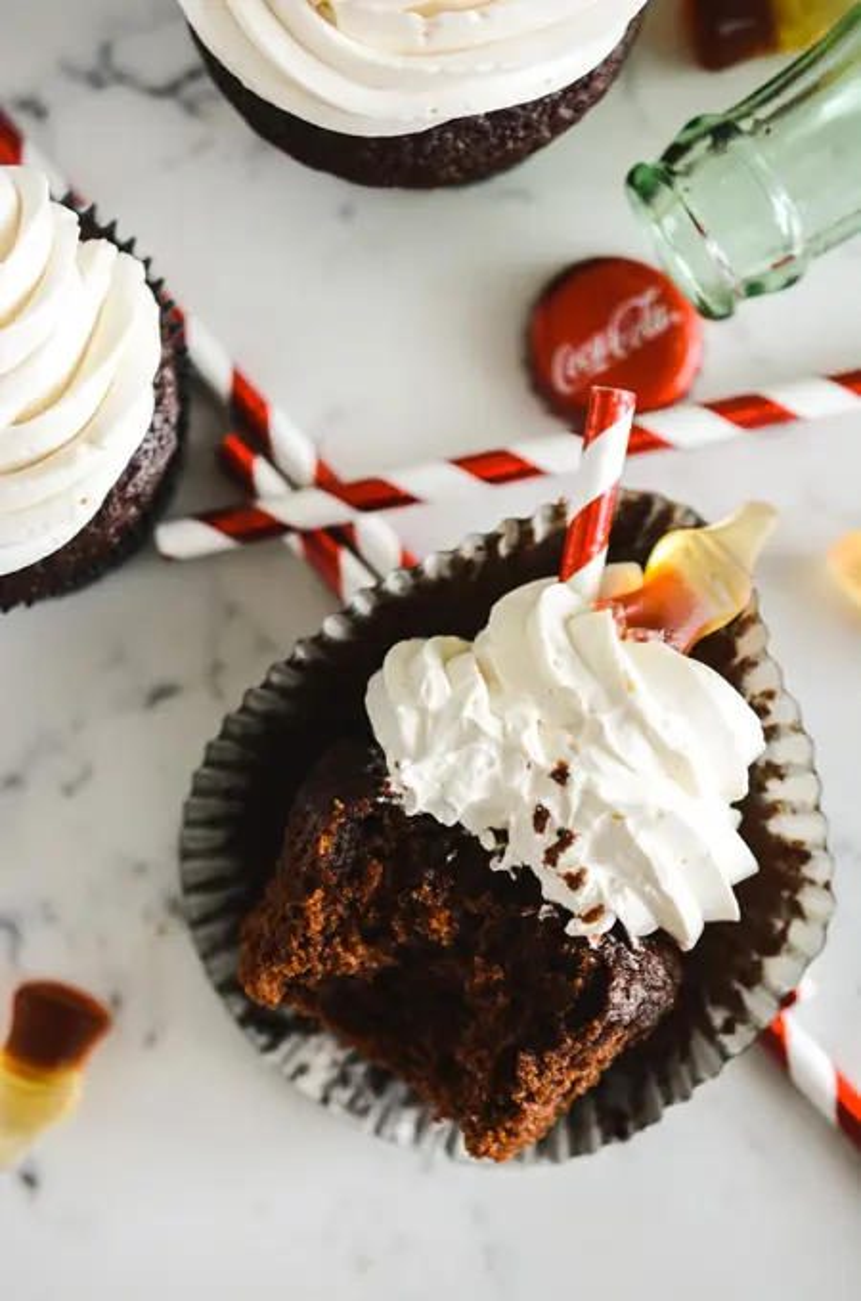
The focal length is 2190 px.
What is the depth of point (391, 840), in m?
0.347
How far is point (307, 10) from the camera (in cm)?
34.1
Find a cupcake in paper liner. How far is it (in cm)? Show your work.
Pixel: (532, 940)
Edges: (194, 928), (814, 791)
Size in the image = sqrt((814 - 194)^2 + (928 - 791)^2) = 635 px
Real size: about 10.2 cm
Depth = focal length * real size / size in the image = 2190 * 10.2 / 635 = 35.2 cm
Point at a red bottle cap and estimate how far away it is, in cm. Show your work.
Pixel: (613, 335)
Edges: (529, 339), (701, 333)
Size in the image = sqrt((701 - 529)^2 + (339 - 333)^2) = 172 px
Real size: about 3.1 cm
Depth = focal length * real size / size in the image = 2190 * 3.1 / 172 = 39.5 cm
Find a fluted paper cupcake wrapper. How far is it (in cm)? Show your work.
Pixel: (335, 710)
Edges: (209, 756), (823, 934)
Size in the image = sqrt((823 - 209)^2 + (934 - 756)^2) = 639 px
Real size: about 10.7 cm
Depth = focal length * real size / size in the image = 2190 * 10.7 / 639 = 36.7 cm
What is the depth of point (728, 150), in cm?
36.9
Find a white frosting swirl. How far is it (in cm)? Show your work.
Pixel: (578, 760)
Edges: (395, 649), (754, 871)
Size in the image = sqrt((754 - 395)^2 + (871 - 649)^2) = 422 px
Real size: about 6.5 cm
Depth = focal length * real size / size in the image = 2190 * 6.5 / 422 = 33.7 cm
